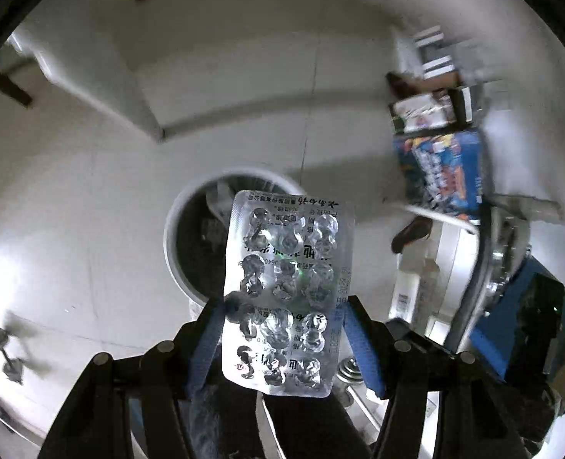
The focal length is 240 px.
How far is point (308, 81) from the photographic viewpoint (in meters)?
0.618

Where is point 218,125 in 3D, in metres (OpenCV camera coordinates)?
(-0.171, -0.282, 0.574)

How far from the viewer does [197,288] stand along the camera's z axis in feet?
1.235

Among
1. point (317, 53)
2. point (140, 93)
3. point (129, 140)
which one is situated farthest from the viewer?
point (317, 53)

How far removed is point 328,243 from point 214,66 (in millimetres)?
668

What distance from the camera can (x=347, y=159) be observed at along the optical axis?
0.696m

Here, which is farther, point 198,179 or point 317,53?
point 317,53

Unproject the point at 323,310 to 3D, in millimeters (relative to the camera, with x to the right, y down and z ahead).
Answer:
(21, 42, 115)

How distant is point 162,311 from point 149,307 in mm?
44

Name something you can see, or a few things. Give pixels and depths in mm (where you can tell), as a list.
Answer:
- white round waste bin (188, 222): 395 mm
- emptied silver pill blister sheet (291, 280): 119 mm
- blue printed box (441, 172): 599 mm
- white cabinet (99, 68)

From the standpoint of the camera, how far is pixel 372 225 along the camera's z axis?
2.501 feet

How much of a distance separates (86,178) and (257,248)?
0.669m

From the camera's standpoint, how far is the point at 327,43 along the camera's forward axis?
1.997ft

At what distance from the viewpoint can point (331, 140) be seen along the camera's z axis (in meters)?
0.671

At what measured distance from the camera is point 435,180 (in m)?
0.633

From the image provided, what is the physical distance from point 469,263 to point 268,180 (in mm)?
892

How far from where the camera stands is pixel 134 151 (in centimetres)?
51.9

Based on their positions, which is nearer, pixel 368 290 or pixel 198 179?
pixel 198 179
